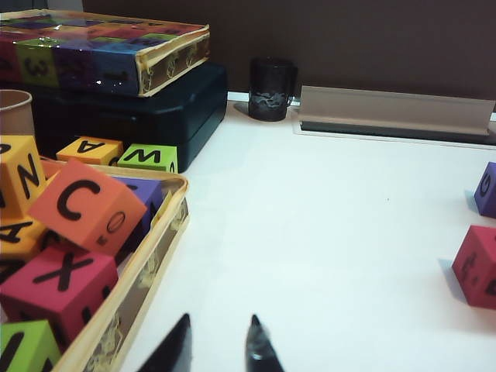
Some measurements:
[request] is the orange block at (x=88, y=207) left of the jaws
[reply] Yep
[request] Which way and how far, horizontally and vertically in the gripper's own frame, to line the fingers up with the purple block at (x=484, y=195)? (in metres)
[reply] Aligning the claw with the purple block at (x=484, y=195) in the tool frame takes 0.282 metres to the right and 0.135 metres down.
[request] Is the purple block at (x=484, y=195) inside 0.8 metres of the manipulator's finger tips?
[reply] Yep
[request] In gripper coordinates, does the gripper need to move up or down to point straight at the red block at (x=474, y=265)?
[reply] For pointing at the red block at (x=474, y=265), the required vertical shift in gripper coordinates is down.
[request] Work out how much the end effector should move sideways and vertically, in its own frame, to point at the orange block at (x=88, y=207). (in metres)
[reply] You'd move 0.107 metres to the left and 0.052 metres down.
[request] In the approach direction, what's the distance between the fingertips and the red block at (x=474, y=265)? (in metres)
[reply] Approx. 0.168 metres.
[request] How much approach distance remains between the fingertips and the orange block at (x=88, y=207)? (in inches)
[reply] That'd be 5.6 inches.
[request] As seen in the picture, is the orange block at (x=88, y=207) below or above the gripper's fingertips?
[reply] The orange block at (x=88, y=207) appears above the gripper's fingertips in the picture.
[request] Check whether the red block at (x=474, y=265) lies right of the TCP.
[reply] Yep
